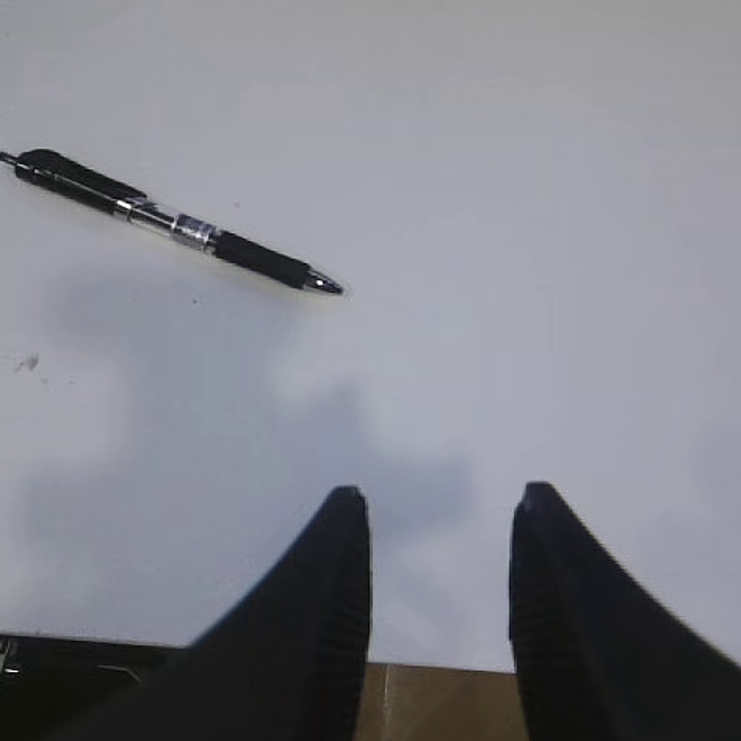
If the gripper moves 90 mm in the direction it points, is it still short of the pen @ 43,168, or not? Yes
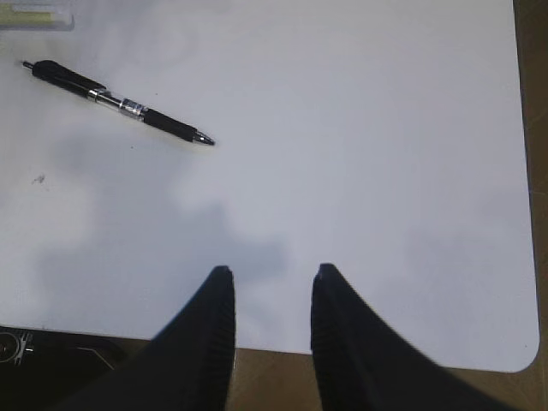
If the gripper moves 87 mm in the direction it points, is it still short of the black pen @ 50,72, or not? Yes
